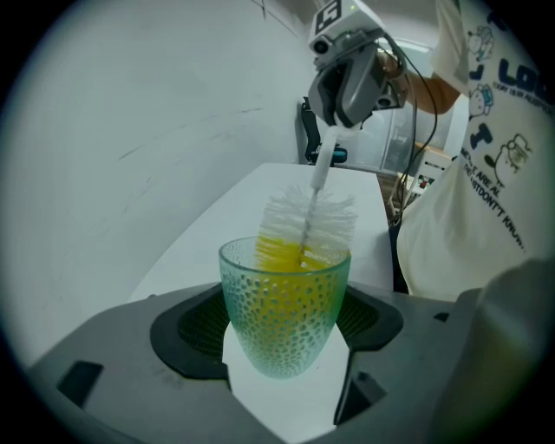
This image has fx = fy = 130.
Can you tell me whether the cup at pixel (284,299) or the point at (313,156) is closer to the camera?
cup at pixel (284,299)
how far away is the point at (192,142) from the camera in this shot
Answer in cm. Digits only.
48.9
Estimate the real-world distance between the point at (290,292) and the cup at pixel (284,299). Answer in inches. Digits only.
0.2
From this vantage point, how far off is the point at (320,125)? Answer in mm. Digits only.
1665
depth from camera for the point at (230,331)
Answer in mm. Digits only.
187
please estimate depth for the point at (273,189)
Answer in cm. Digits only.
49.4
